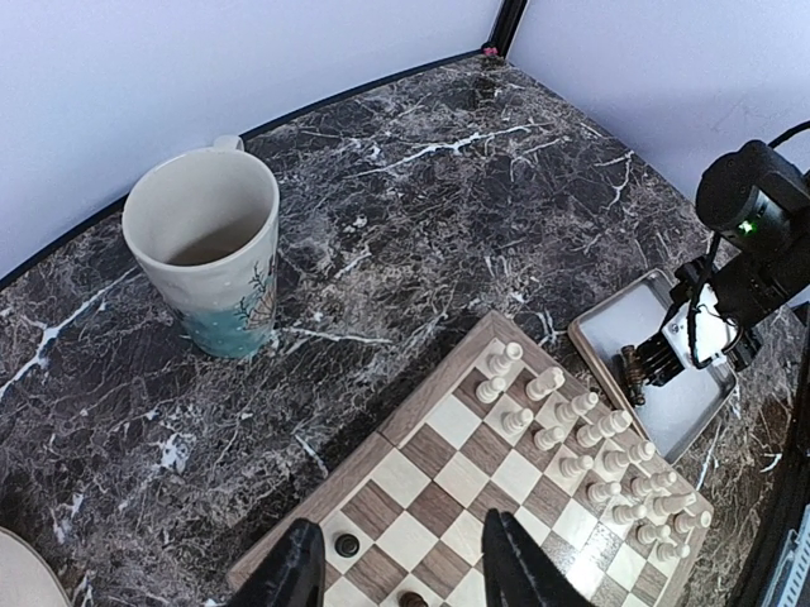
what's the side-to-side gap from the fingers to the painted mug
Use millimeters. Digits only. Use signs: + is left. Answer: 136
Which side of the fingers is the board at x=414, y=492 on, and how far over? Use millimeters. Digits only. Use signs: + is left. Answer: -10
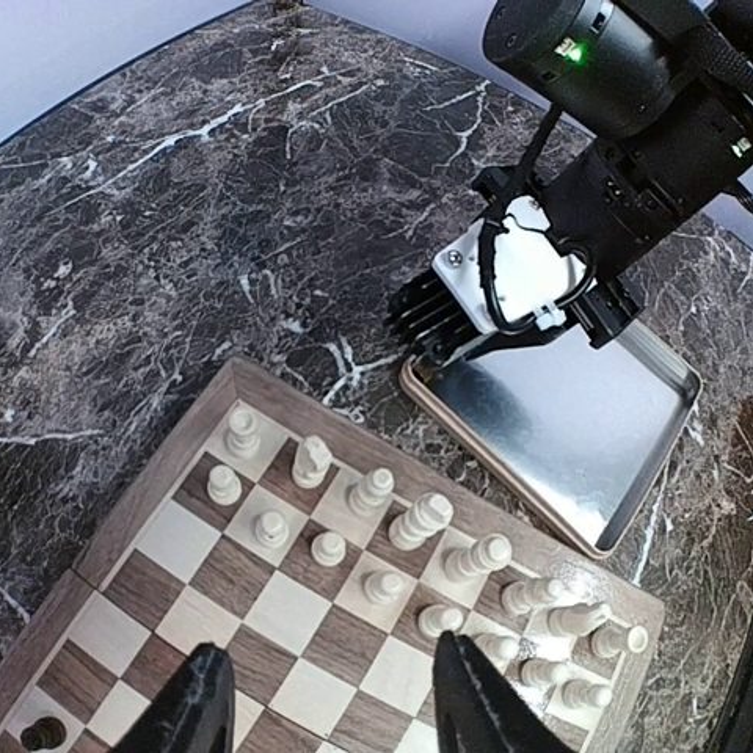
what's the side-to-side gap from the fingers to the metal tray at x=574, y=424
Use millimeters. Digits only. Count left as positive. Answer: -158
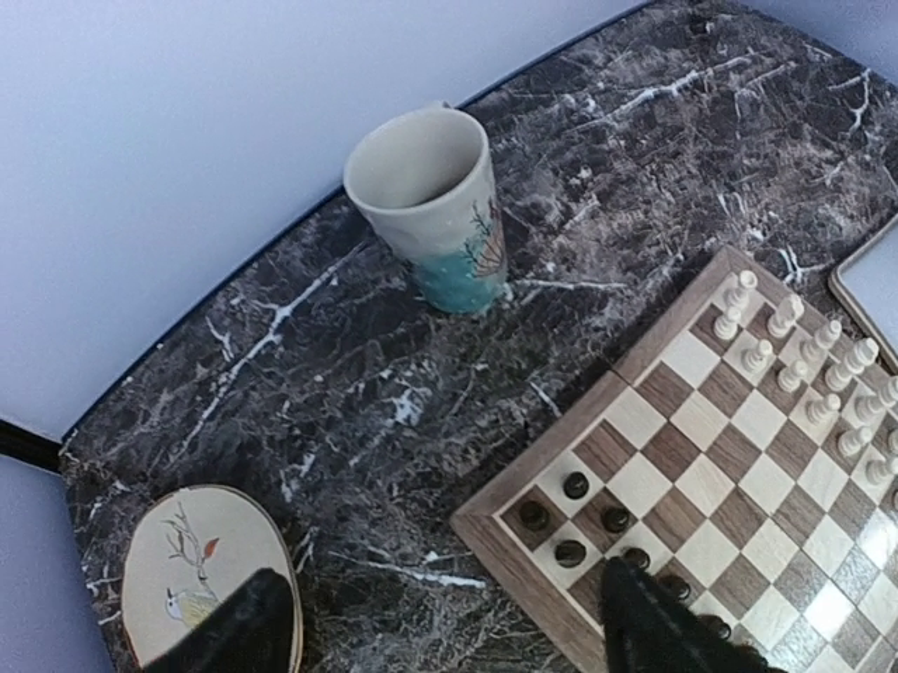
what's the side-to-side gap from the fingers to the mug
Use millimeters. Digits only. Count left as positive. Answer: 17
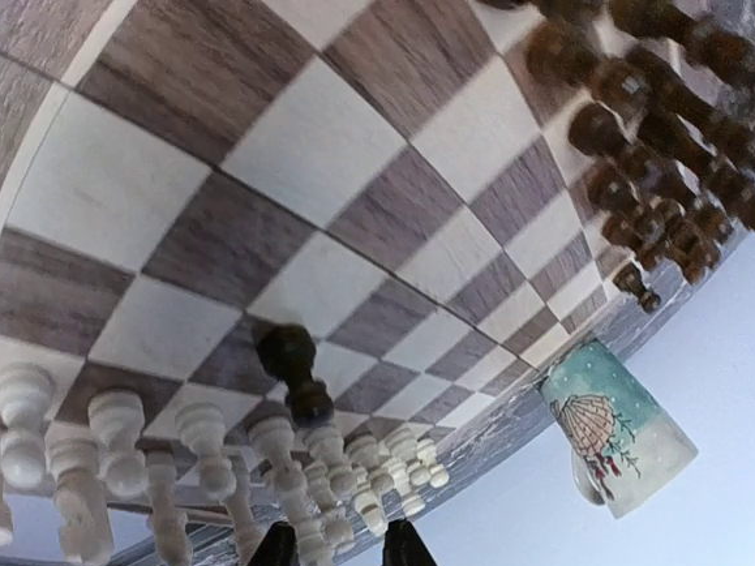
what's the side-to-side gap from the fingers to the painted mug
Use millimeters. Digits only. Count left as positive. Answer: -221
